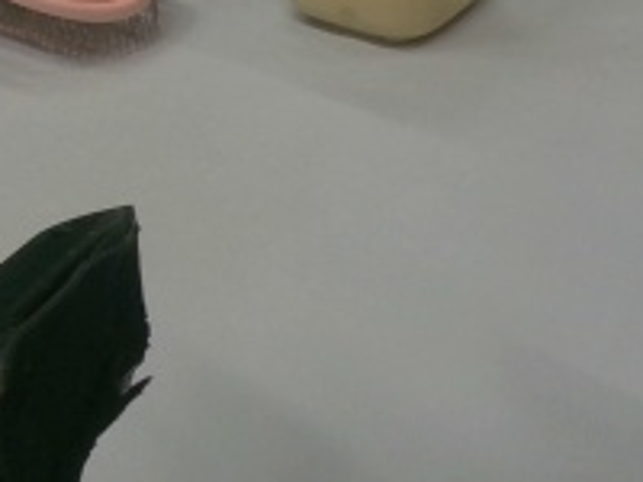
What depth would a depth sensor at the camera report for point (120, 326)?
(a) 5.5 cm (b) 8.5 cm (c) 3.5 cm
b
point (146, 470) vs point (133, 149), which is further away
(a) point (146, 470) (b) point (133, 149)
b
What distance is there between point (133, 149) and point (146, 470)?
(a) 3.2 cm (b) 6.6 cm (c) 13.4 cm (d) 27.3 cm
c
